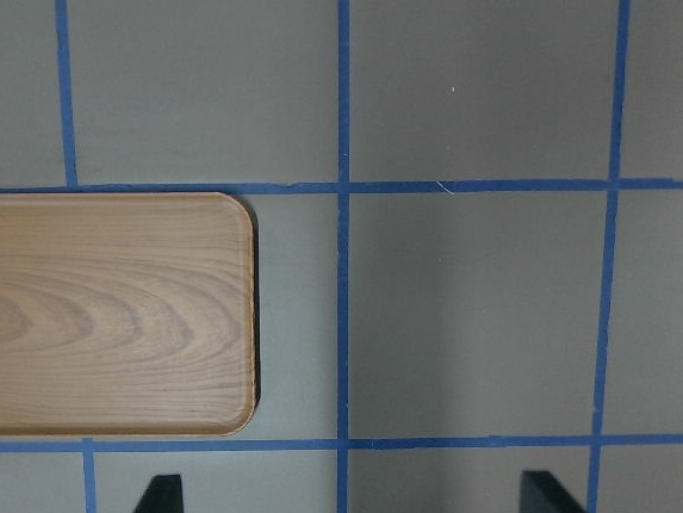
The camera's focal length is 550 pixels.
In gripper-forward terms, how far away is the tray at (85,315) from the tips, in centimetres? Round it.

35

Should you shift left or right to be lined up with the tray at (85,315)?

left

